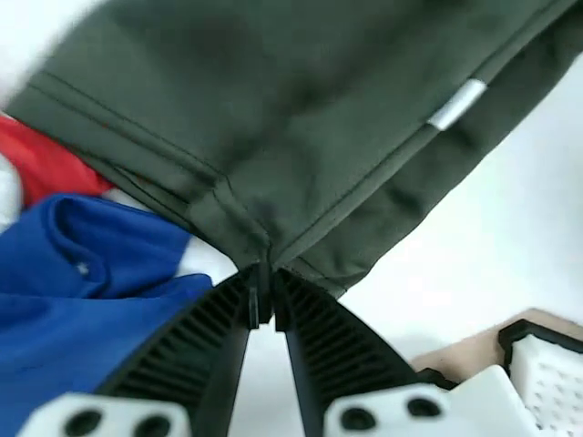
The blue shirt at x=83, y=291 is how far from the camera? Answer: 175 mm
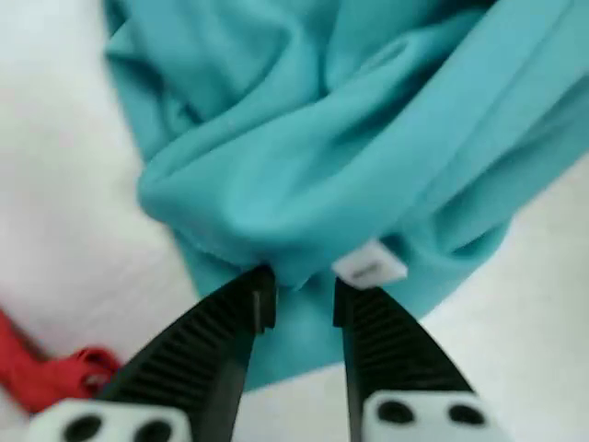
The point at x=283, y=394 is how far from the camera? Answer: 174 mm
